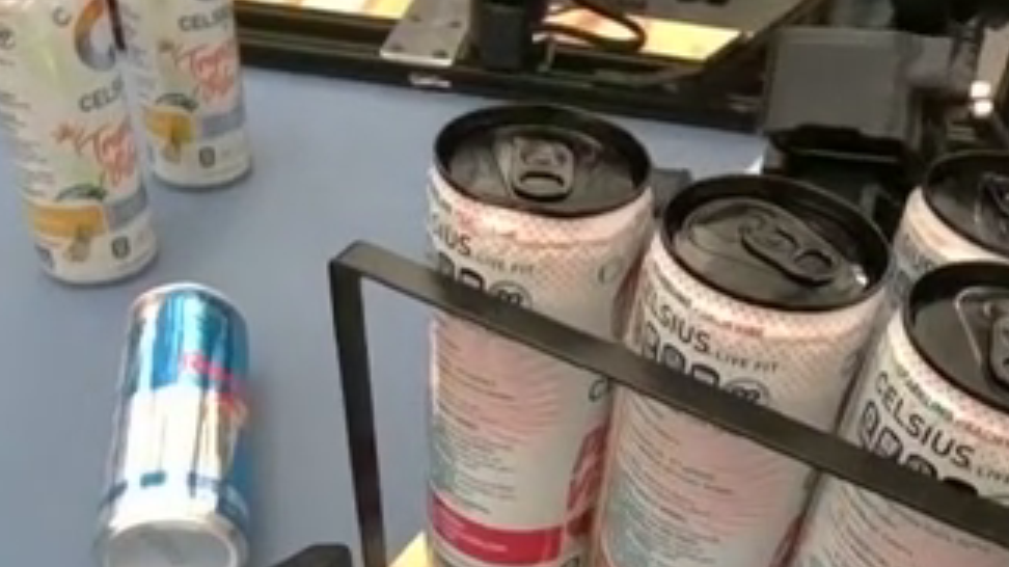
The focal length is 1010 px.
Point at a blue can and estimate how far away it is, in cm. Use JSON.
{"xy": [179, 481], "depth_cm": 35.5}
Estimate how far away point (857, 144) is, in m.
0.330
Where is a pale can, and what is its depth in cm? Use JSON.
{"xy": [764, 260], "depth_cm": 22.7}
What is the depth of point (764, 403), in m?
0.228
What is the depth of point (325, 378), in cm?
48.0
